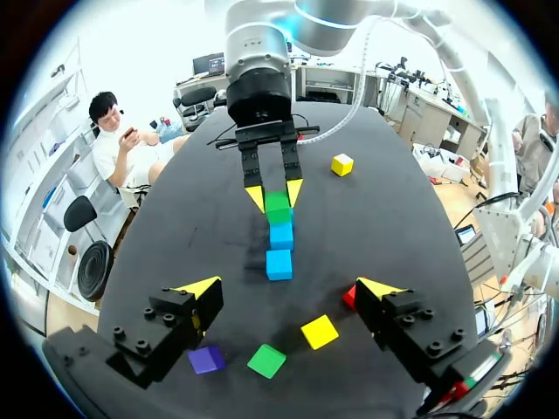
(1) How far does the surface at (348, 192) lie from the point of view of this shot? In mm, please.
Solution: 330 mm.
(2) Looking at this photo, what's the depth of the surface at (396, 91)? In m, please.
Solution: 1.671 m.
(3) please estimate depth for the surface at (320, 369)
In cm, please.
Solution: 15.8 cm.
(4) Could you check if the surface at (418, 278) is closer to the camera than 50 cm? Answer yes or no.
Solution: Yes.
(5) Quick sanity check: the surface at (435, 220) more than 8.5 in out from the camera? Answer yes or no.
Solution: Yes.
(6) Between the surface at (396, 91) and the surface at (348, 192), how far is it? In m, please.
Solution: 2.412 m.
